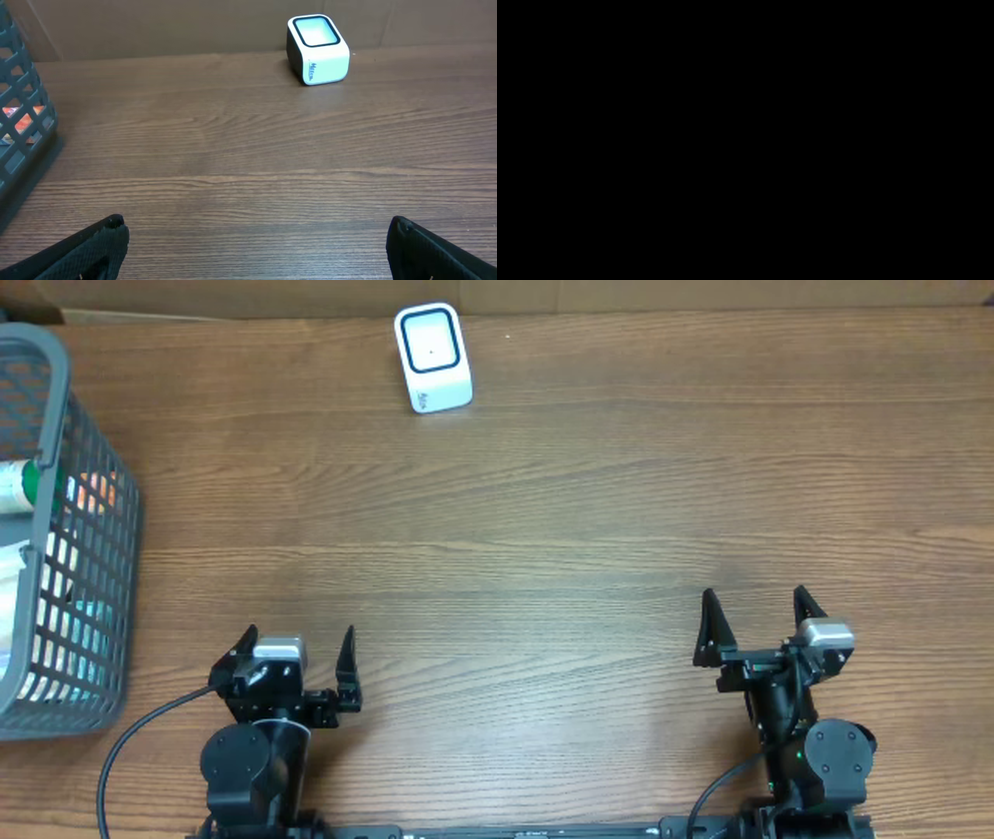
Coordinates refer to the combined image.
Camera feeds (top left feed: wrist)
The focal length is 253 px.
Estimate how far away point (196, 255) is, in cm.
23.9
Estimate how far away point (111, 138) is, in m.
0.37
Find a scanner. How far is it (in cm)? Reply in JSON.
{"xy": [318, 59], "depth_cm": 43.4}
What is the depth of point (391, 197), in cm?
27.9
